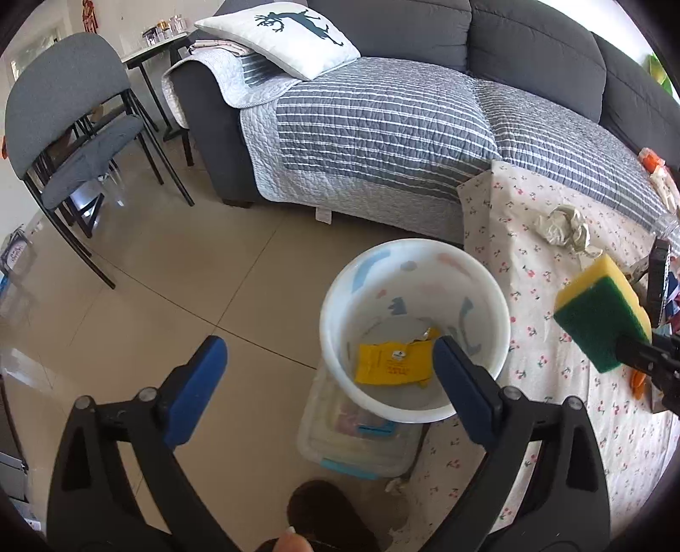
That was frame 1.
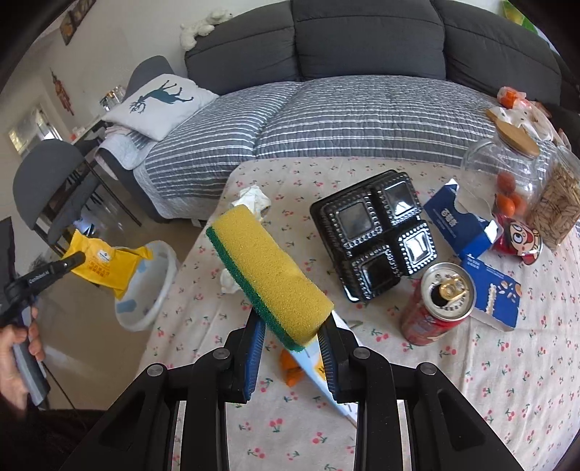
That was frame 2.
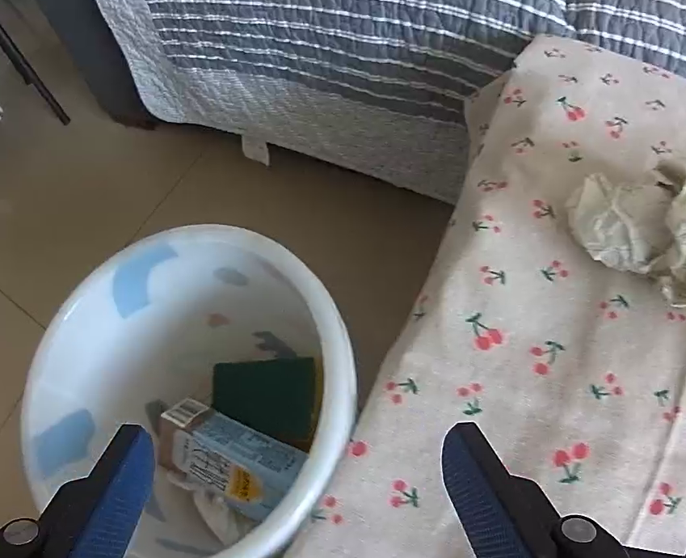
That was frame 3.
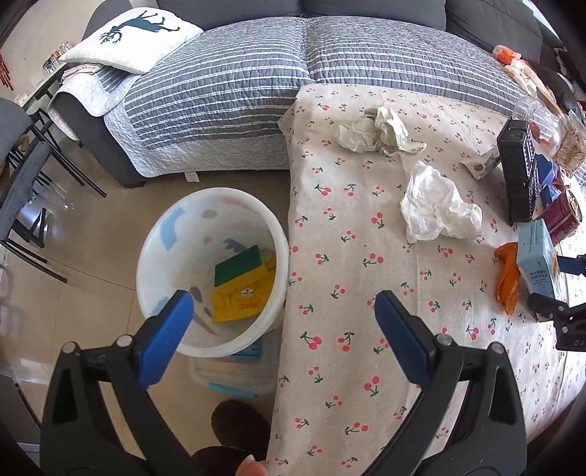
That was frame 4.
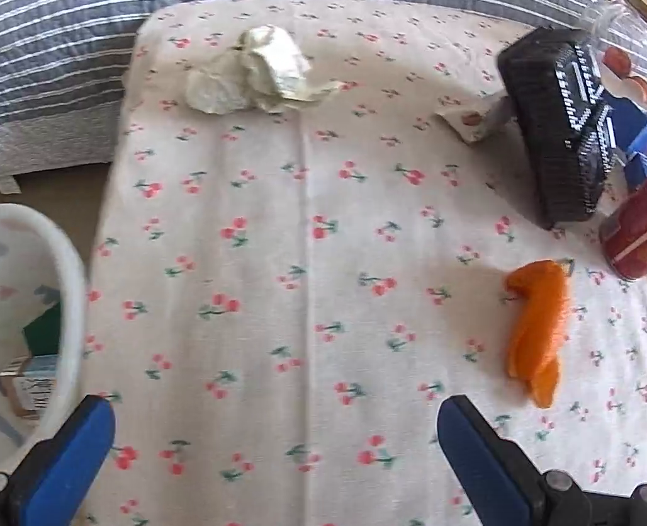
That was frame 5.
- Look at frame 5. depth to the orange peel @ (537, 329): 0.171 m
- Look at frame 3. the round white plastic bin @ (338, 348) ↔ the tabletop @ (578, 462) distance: 0.112 m
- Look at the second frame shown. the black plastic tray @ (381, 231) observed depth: 0.200 m
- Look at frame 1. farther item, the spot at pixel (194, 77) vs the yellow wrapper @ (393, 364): the spot at pixel (194, 77)
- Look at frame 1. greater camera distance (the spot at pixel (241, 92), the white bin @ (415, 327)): the spot at pixel (241, 92)
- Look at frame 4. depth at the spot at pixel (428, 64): 0.279 m
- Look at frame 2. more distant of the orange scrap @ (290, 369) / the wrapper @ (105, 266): the wrapper
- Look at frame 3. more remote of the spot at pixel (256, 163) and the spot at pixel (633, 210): the spot at pixel (256, 163)
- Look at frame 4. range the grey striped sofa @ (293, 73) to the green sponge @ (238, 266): 0.354 m
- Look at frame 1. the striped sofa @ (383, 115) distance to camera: 0.414 m
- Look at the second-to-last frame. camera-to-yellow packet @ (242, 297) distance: 0.362 m
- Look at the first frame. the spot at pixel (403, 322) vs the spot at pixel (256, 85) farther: the spot at pixel (256, 85)
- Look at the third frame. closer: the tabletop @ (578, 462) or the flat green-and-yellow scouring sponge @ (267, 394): the tabletop
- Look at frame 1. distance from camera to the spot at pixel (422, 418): 0.180 m
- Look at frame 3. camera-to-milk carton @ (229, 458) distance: 0.296 m
